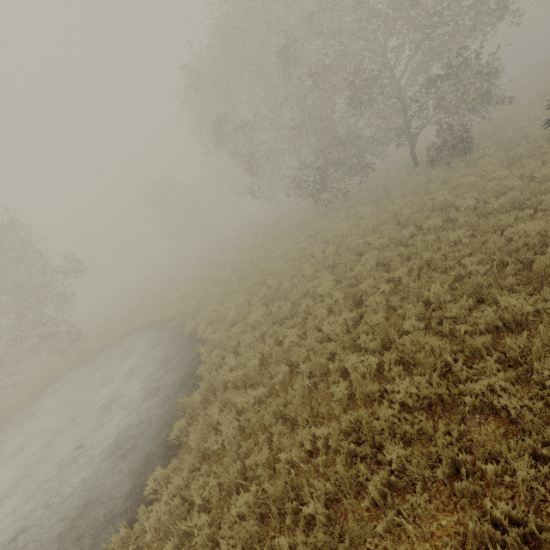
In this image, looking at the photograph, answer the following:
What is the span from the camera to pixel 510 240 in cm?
759

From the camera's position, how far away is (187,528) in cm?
480

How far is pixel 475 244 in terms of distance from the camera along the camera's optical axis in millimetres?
8000

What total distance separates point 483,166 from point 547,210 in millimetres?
7875

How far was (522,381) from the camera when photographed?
15.1 ft

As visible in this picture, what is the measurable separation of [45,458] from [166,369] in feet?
16.3

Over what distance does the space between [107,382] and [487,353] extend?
15306 mm

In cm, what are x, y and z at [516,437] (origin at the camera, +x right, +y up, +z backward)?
(321, -216, -365)

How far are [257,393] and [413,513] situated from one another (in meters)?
4.00

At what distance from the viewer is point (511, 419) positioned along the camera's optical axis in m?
4.21

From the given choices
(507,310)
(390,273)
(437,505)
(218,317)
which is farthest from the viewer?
(218,317)

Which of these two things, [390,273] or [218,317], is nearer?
[390,273]

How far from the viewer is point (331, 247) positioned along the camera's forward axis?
1314 cm

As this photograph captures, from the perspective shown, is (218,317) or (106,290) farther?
(106,290)

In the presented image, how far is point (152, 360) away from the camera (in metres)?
13.3

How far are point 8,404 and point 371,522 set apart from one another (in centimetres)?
2200

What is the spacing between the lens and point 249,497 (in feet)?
15.2

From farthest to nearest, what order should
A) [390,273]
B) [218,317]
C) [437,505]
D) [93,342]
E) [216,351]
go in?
[93,342] > [218,317] > [216,351] > [390,273] > [437,505]

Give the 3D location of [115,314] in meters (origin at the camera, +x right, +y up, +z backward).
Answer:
(-16.29, -3.99, -28.09)

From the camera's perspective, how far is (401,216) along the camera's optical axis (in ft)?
43.1

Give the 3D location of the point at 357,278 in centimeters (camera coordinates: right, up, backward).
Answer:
(312, -11, -1045)

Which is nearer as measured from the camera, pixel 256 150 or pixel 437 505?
pixel 437 505
